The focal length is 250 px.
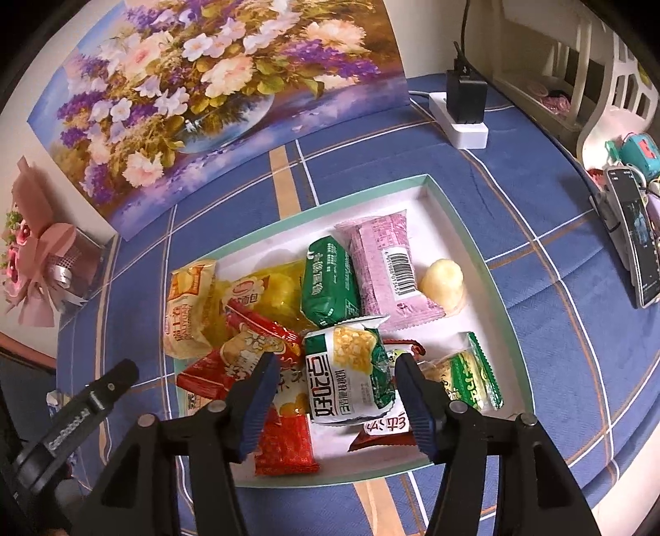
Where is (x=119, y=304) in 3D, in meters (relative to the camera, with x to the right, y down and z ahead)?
(-0.380, 0.026, 0.327)

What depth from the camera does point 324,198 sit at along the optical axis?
27.4 centimetres

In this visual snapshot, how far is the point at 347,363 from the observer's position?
5.93 inches

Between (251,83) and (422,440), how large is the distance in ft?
1.330

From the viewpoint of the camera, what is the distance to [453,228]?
20.4 cm

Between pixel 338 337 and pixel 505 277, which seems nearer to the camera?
pixel 338 337

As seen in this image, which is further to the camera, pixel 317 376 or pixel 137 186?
pixel 137 186

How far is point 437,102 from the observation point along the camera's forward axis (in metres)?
0.262

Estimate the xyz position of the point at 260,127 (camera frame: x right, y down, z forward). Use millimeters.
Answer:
(-110, -241, 308)

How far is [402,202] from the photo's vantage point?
0.787ft

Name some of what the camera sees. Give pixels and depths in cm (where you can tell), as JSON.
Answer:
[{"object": "black adapter", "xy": [466, 101], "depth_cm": 20.1}, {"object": "floral painting", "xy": [215, 95], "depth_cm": 24.7}, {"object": "phone", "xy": [633, 243]}, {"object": "blue tablecloth", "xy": [549, 338], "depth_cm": 15.8}, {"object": "white power strip", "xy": [464, 129], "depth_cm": 23.3}]

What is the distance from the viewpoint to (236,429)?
0.067m

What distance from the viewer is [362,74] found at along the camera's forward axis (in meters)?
0.266

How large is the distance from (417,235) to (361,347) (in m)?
0.129

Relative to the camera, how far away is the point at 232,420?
70 millimetres

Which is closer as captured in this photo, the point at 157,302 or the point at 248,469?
the point at 248,469

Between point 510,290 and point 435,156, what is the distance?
0.183 metres

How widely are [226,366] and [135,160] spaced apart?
1.280 feet
